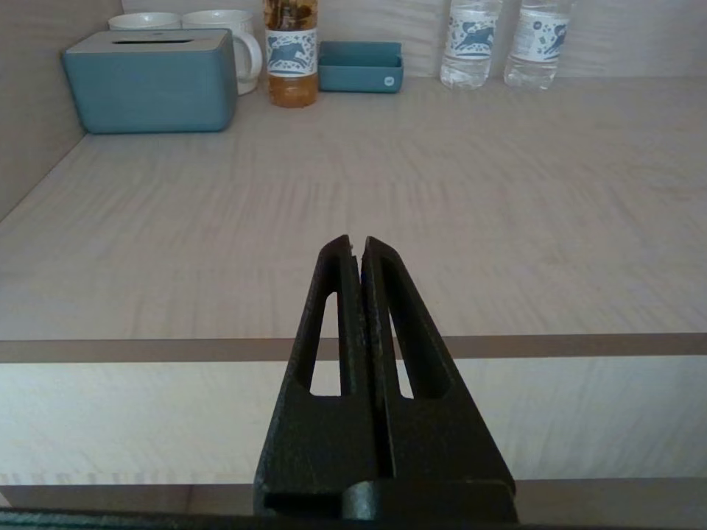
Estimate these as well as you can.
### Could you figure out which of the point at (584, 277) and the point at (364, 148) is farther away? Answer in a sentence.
The more distant is the point at (364, 148).

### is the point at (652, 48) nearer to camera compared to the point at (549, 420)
no

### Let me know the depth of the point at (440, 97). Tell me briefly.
About 599 mm from the camera.

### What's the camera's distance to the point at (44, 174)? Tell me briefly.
Close to 402 mm.

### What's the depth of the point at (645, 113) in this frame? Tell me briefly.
Depth: 565 mm.

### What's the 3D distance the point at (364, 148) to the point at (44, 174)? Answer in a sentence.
I get 293 mm.

